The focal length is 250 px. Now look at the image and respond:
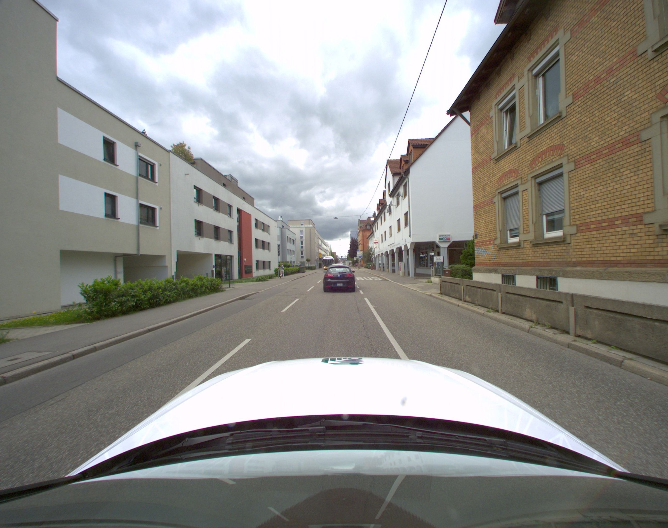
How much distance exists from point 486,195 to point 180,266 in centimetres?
2468

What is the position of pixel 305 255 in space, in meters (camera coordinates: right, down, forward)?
(-9.44, -2.08, 70.02)

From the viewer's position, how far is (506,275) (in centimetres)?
929

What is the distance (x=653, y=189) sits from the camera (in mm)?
4788

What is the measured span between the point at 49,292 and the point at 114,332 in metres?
7.86

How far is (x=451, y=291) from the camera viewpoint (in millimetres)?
10000

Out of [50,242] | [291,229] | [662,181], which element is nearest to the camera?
[662,181]

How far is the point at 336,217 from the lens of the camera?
107ft

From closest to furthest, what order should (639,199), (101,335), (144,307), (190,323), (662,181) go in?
(662,181), (639,199), (101,335), (190,323), (144,307)

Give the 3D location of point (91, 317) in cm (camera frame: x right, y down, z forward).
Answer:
(-722, 159, 730)

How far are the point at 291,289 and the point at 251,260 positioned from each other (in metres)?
19.2

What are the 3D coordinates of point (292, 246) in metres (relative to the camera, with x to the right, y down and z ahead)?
(-11.20, -3.87, 60.15)

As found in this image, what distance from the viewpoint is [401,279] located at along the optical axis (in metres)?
21.2

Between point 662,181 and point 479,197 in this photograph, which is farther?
point 479,197

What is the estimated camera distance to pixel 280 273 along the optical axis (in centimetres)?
3043

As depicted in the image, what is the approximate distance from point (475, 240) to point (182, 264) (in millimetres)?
23875

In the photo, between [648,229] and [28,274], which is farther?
[28,274]

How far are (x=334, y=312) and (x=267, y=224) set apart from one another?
35.9 metres

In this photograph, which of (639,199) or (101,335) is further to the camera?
(101,335)

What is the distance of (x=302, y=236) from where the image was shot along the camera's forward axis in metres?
72.9

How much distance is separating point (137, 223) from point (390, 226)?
2541cm

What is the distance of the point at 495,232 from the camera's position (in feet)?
32.2

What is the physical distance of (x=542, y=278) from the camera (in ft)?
24.7
